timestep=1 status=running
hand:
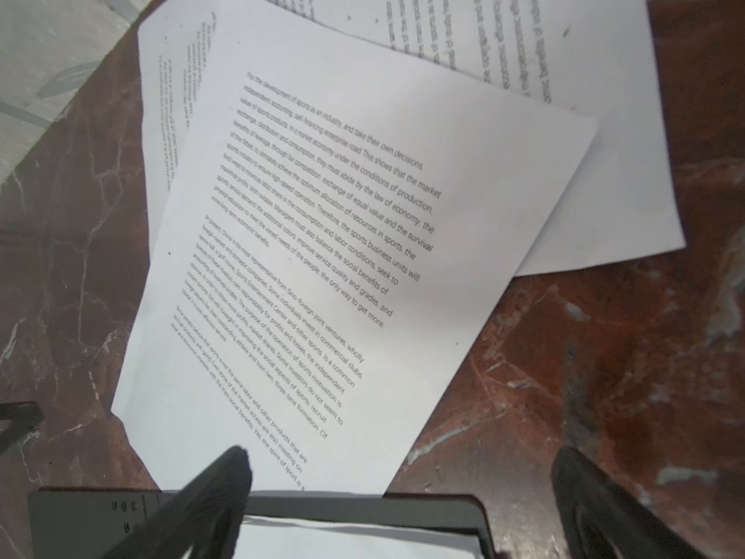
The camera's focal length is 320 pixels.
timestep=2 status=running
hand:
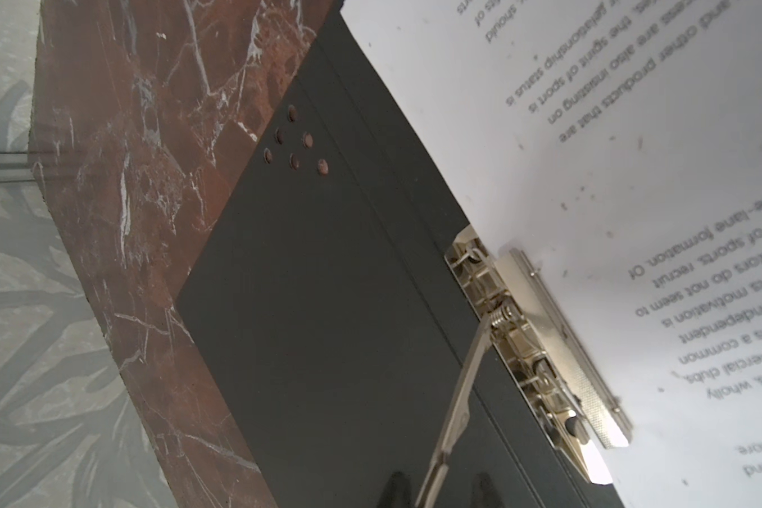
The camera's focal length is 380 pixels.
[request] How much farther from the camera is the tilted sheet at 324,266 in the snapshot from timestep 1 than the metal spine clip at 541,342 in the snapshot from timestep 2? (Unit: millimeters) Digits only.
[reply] 26
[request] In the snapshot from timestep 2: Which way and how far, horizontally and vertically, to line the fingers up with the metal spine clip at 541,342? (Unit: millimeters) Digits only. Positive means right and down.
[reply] (38, -8)
